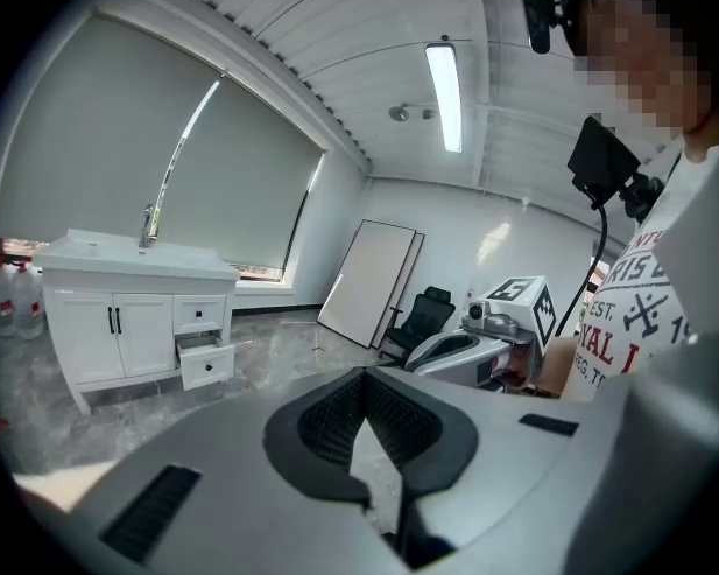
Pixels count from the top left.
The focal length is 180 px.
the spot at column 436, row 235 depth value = 2.69 meters.
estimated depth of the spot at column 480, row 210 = 2.39 meters.
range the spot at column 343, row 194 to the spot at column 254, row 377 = 3.06 meters.
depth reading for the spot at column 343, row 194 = 2.99 meters.
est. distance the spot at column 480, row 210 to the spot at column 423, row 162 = 1.27 meters.
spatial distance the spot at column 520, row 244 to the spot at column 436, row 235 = 1.36 meters.
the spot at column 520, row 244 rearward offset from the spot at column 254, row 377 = 0.87 meters.
